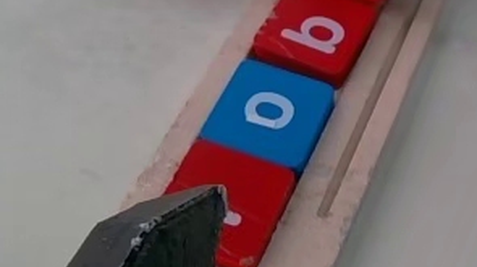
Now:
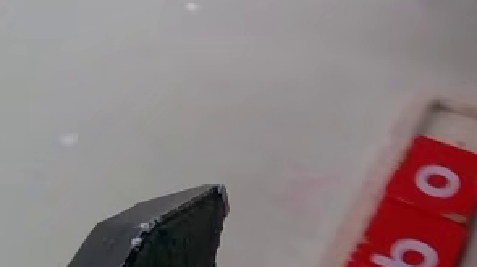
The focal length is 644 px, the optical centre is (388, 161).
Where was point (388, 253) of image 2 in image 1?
[297, 27]
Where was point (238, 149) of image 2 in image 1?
out of view
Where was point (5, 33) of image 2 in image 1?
out of view
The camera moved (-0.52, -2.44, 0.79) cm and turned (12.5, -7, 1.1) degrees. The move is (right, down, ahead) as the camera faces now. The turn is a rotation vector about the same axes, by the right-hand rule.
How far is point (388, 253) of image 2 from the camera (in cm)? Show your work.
In image 1: (297, 27)
Lens distortion: small
Without the rotation = (297, 27) rotated by (-12.5, 7, -1.1) degrees = (376, 171)
Parallax in y = 171 - 253 = -82 px
Pixels from centre = 171 - 161 = 10 px
Depth = (focal length * move down - pixels from centre * move ahead) / parallax = (644 * (-2.44) - 10 * 0.79) / (-82) = (-1571.36 - 7.9) / (-82) = -1579.26 / (-82) = 19.3 cm
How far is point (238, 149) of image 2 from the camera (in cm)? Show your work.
In image 1: out of view, so can't triangulate
Estimated depth ≈ 24.2 cm
